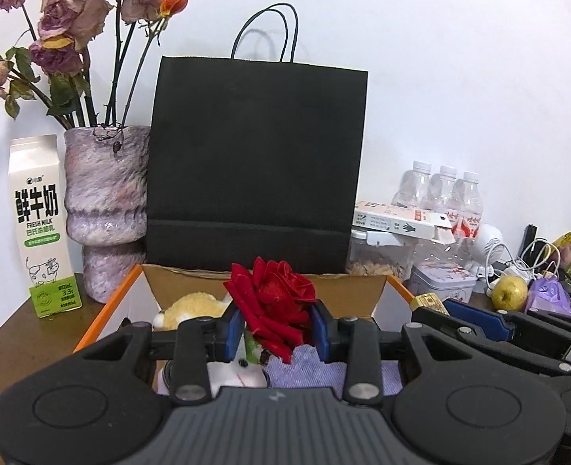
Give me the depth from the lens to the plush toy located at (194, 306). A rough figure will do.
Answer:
25 centimetres
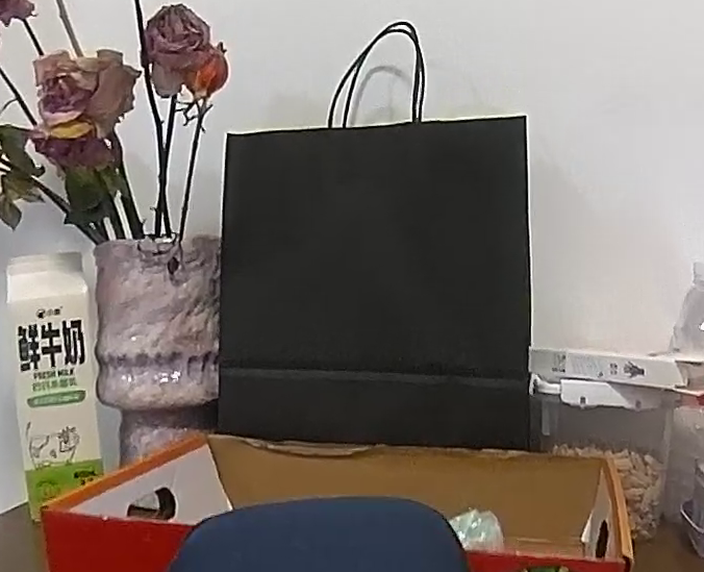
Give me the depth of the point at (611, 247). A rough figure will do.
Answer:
66 centimetres
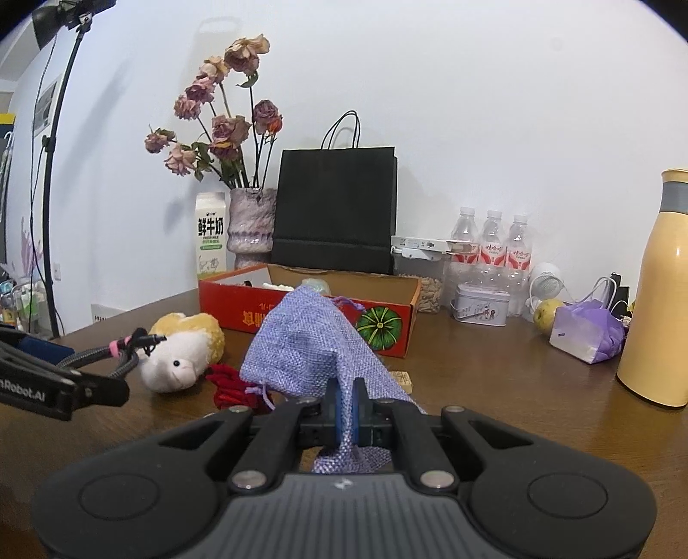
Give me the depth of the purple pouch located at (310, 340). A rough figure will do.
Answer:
16 centimetres
